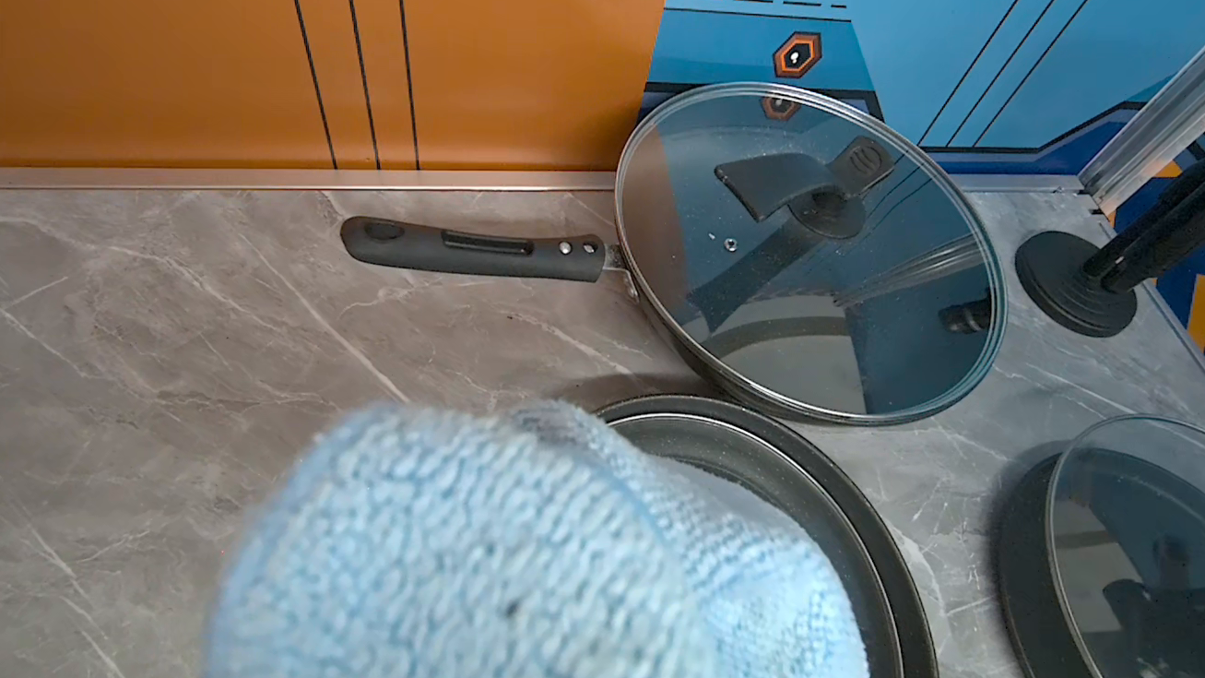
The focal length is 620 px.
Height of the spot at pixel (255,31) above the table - 107 mm.
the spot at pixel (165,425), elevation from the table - 0 mm.
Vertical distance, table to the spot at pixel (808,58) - 106 mm.
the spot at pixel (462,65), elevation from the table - 86 mm.
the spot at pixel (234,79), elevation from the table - 66 mm.
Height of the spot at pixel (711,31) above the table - 126 mm.
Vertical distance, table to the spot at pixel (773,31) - 130 mm.
